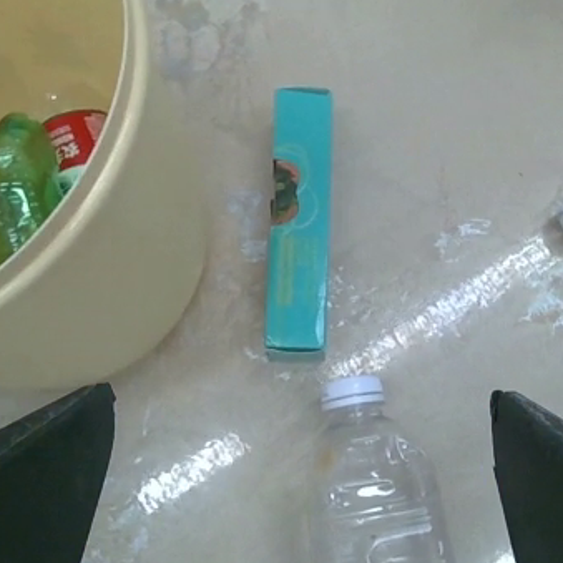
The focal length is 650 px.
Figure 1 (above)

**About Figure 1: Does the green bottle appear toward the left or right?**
Left

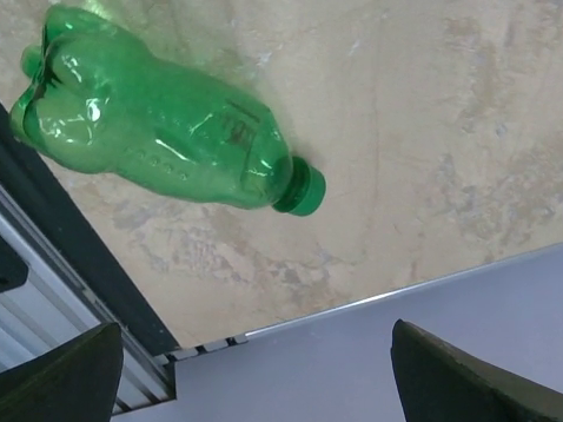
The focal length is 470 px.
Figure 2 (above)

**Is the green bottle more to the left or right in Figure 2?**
Left

